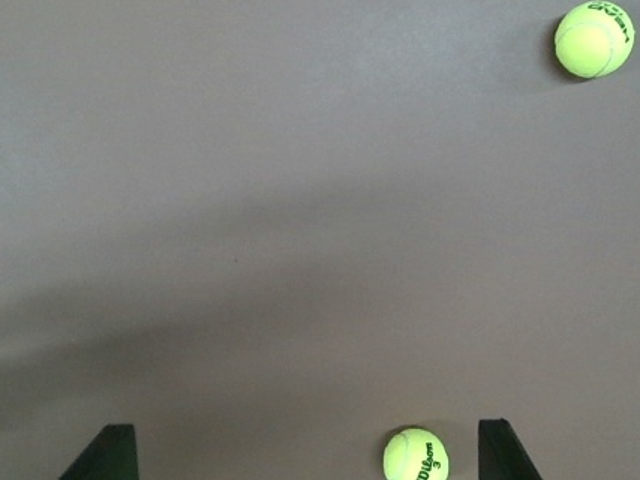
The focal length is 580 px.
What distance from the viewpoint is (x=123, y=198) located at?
0.60m

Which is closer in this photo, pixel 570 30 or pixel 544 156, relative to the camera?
pixel 570 30

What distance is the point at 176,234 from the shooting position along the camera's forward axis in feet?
1.99

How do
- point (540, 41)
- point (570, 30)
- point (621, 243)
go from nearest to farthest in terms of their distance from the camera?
point (570, 30) → point (540, 41) → point (621, 243)

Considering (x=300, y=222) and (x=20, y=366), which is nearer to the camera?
(x=300, y=222)

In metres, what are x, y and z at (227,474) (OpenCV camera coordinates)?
(-0.103, 0.262, 0.662)

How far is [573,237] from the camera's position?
580 mm

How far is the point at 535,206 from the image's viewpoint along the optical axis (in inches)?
22.66

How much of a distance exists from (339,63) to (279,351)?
12.00 inches

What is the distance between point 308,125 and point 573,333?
1.153 feet

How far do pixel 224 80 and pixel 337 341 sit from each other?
0.958 ft

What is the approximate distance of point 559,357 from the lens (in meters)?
0.61

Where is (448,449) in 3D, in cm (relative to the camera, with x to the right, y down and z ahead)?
(14.2, 23.0, 63.9)

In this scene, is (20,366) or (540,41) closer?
(540,41)

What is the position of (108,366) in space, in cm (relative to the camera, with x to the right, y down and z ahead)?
(-22.9, 13.7, 64.3)

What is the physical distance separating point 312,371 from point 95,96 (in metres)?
0.36

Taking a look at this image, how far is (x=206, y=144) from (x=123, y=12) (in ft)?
0.49

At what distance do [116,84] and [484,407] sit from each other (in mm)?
509

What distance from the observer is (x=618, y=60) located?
49.3cm

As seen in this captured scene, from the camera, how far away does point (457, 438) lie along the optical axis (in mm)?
635

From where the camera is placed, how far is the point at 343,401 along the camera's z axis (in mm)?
635

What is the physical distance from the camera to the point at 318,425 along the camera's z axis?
0.64 m

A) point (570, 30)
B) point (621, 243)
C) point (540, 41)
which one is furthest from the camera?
point (621, 243)
